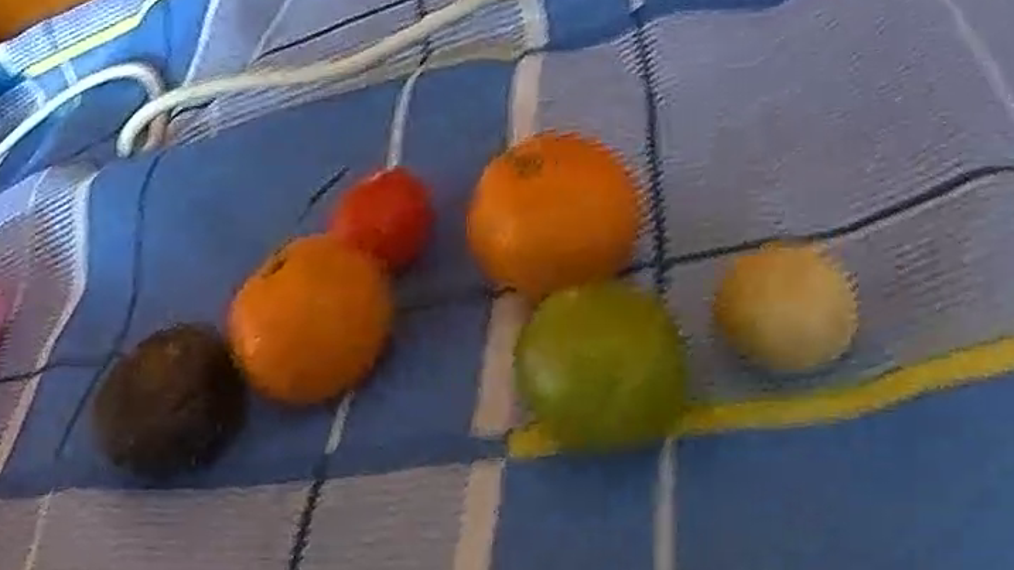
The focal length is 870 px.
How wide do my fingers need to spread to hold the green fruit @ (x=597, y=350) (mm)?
The green fruit @ (x=597, y=350): about 31 millimetres.
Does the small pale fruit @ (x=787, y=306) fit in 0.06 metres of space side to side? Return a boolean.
True
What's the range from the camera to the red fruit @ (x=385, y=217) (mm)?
About 216 millimetres from the camera.
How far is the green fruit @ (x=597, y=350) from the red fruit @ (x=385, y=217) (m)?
Straight line: 0.087 metres.
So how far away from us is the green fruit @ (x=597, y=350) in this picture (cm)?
Maybe 15.6 centimetres.
